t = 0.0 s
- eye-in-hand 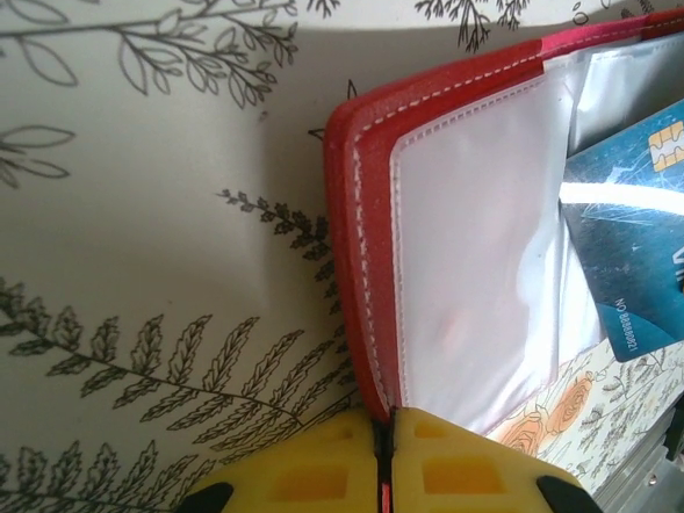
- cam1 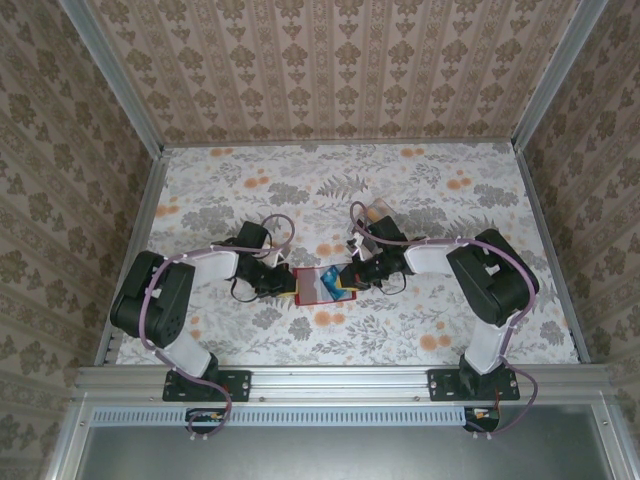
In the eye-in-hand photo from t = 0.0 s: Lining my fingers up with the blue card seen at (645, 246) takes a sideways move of 7.4 centimetres to the right.
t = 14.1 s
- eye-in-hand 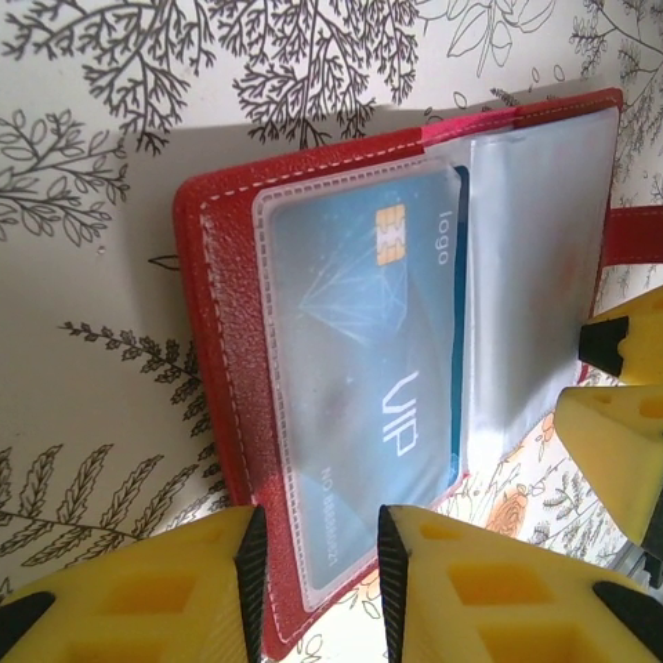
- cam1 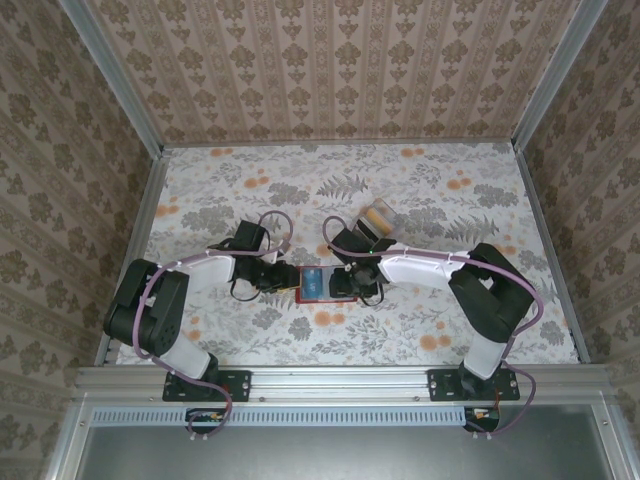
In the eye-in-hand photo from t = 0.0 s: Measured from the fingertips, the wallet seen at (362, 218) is 4.7 centimetres away.
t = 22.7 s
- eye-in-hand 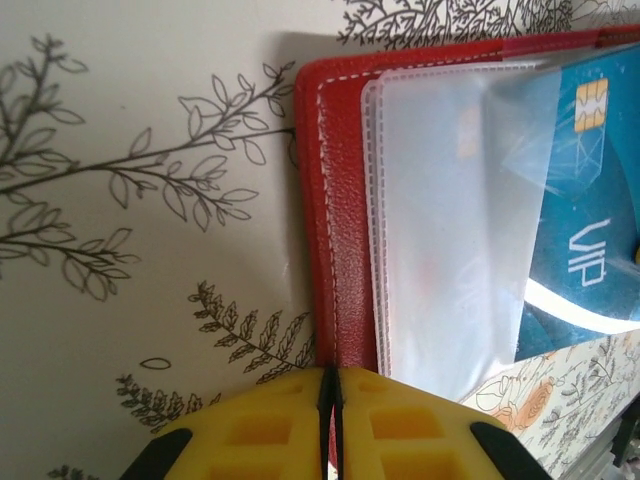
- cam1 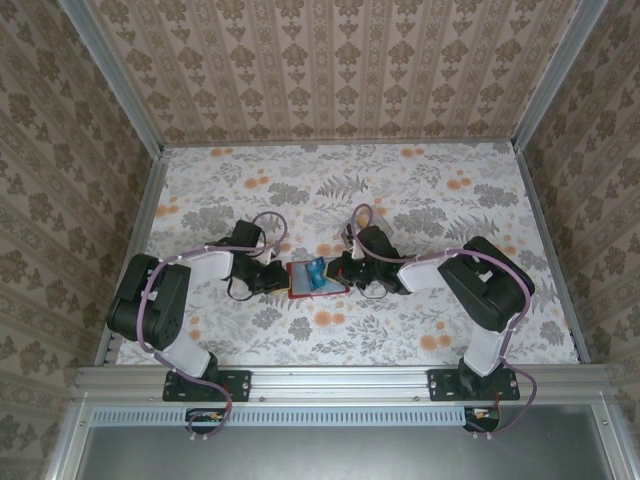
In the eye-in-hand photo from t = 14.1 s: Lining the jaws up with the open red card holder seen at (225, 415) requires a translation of 1.6 centimetres to the left and 2.1 centimetres up.
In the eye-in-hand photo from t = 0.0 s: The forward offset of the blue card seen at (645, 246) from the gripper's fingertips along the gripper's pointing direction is 4.7 centimetres.
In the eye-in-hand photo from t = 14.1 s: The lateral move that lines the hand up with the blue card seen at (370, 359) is 1.0 centimetres to the right.
